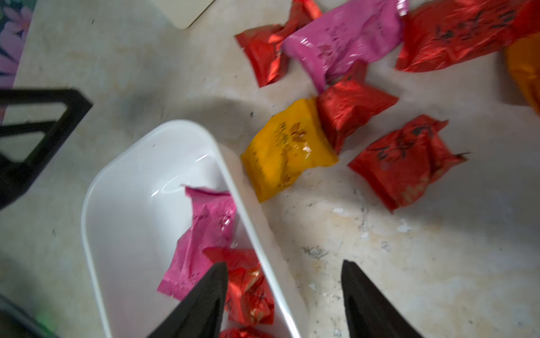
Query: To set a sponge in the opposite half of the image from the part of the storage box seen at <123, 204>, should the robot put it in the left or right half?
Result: right
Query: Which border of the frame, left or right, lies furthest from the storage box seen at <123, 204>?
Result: right
